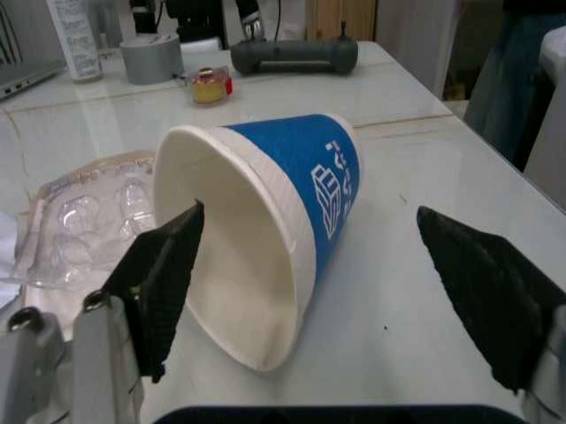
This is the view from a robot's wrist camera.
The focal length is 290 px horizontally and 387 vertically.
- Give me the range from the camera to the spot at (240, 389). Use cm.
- Around 13.3 cm.
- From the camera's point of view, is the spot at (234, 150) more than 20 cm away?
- No.
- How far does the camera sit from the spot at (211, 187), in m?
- Estimated at 0.148 m.
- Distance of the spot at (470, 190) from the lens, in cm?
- I'd estimate 22.8 cm.
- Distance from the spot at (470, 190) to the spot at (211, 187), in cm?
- roughly 20.4 cm
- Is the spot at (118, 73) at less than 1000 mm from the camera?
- Yes.
